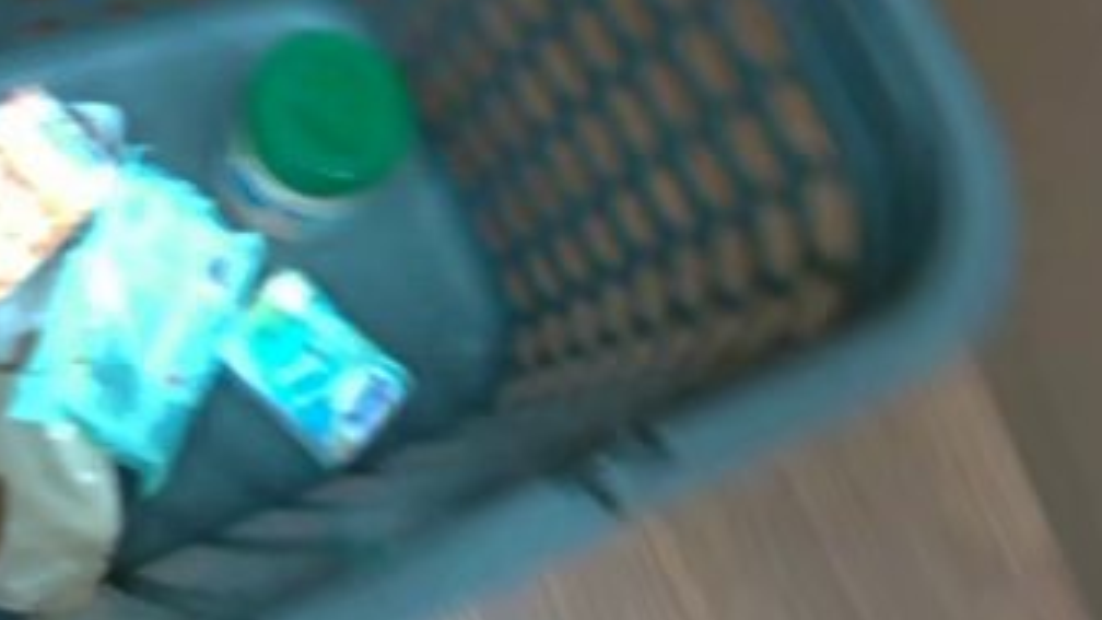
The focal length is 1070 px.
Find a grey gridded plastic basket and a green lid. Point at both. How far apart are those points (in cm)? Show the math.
Grey gridded plastic basket: at (680, 247), depth ≈ 40.2 cm
Green lid: at (329, 106), depth ≈ 43.1 cm
Gap across the image ≈ 14.7 cm
Depth gap = 43.1 - 40.2 = 2.9 cm
Distance = √(gap across the image² + depth gap²) = √(14.7² + 2.9²) = 15.0 cm
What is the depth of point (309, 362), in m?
0.461
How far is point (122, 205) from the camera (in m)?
0.433
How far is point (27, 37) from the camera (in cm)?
46.2
